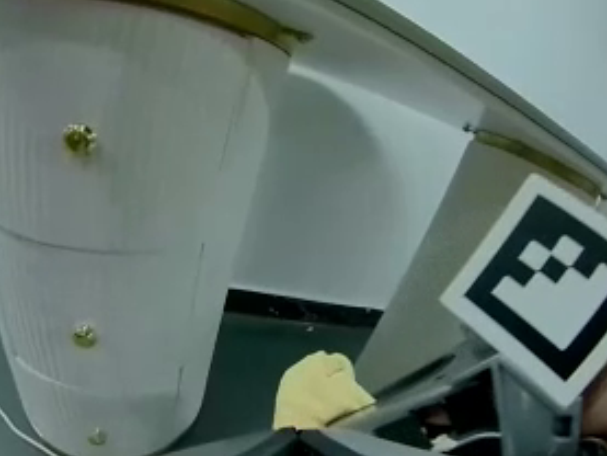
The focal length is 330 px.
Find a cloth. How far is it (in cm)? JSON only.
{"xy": [316, 395], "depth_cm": 21.4}
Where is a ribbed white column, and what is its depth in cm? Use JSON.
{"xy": [121, 240], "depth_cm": 30.6}
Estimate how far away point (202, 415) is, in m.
0.71
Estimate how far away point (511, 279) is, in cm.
11.1
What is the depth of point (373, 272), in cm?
108.1
